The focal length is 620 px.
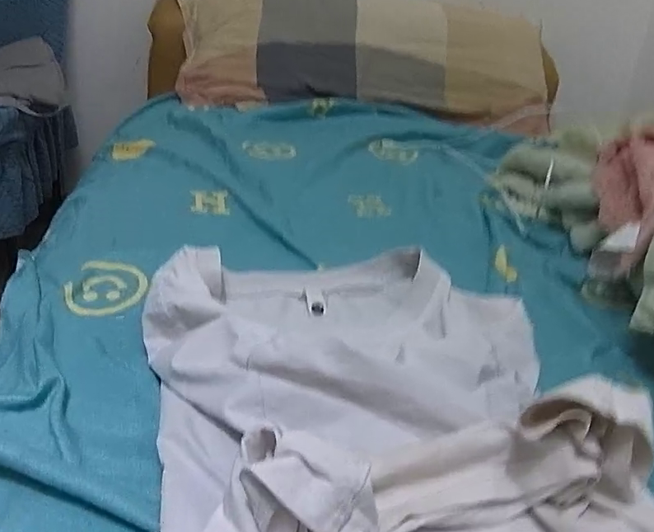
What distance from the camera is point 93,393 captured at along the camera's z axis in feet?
1.229

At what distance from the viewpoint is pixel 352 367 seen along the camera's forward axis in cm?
35.6

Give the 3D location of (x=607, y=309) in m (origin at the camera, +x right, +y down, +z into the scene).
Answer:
(0.310, 0.037, 0.632)

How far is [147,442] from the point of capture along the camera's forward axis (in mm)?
345

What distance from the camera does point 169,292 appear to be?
417 millimetres

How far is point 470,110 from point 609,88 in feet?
1.827

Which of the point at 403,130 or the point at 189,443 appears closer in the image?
the point at 189,443

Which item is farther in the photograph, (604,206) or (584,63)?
(584,63)

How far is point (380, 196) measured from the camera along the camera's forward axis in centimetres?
72.7

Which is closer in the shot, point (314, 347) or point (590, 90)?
point (314, 347)

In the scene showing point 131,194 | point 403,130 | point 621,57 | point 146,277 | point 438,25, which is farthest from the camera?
point 621,57

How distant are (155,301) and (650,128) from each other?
0.614 metres

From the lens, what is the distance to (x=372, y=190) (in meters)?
0.743

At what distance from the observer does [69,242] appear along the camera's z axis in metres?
0.568

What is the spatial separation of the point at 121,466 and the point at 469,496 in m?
0.196

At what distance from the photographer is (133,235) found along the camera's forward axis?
57.7 centimetres

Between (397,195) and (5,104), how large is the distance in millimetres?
651

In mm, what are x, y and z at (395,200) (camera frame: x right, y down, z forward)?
(80, -80, 727)

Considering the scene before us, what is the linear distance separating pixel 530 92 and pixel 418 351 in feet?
2.970

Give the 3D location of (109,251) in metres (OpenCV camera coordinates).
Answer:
(-0.196, -0.019, 0.537)

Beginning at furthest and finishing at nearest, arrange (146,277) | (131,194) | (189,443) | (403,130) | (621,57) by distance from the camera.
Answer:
(621,57), (403,130), (131,194), (146,277), (189,443)

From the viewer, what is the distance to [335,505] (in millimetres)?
260

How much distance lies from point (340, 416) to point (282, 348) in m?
0.052
